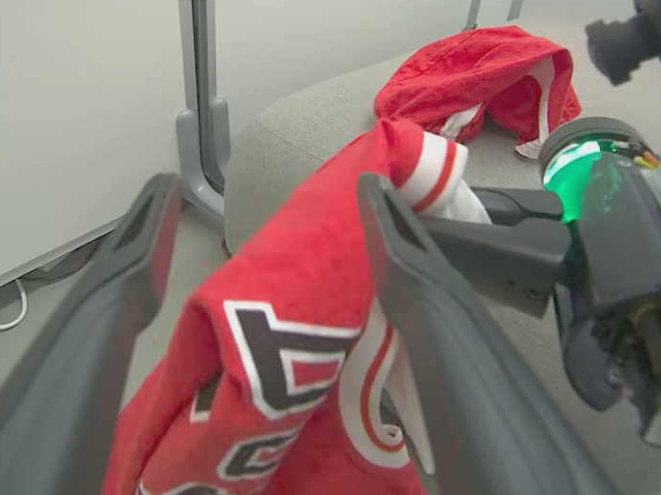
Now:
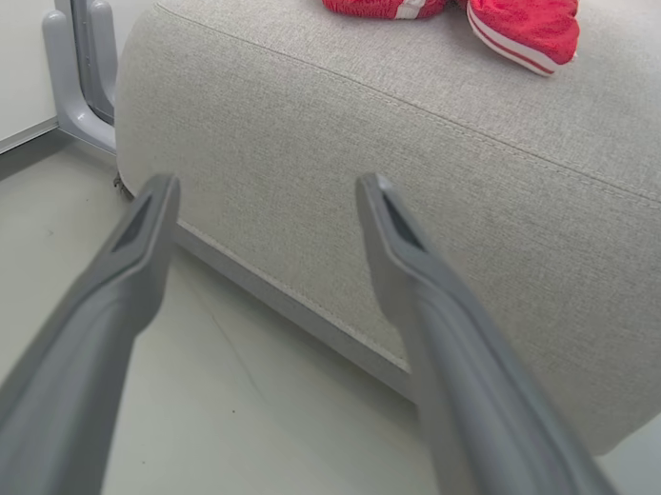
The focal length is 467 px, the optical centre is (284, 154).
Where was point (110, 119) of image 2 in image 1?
[221, 189]
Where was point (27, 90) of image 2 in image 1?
[162, 168]
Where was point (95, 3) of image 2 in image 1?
[216, 100]
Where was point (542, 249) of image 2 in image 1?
[526, 343]
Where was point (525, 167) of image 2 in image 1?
hidden
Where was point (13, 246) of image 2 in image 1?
hidden
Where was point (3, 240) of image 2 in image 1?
hidden
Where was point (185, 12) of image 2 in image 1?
[277, 130]
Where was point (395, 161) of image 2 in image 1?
hidden
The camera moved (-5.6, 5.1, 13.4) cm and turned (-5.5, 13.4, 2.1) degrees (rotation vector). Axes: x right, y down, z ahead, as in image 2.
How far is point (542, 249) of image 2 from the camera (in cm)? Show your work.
Same point in image 1: (526, 343)
Lens distortion: small
Corrected for the turn = (526, 343) rotated by (5.5, -13.4, -2.1) degrees = (400, 273)
Disparity in x = 400 - 542 = -142 px
Pixels from centre = 400 - 284 = 116 px
Depth = (focal length * move right - pixels from centre * move ahead) / disparity = (467 * (-5.6) - 116 * 13.4) / (-142) = (-2615.2 - 1554.4) / (-142) = -4169.6 / (-142) = 29.4 cm
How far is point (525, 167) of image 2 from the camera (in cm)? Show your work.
Same point in image 1: hidden, so can't triangulate
Depth: about 30.1 cm
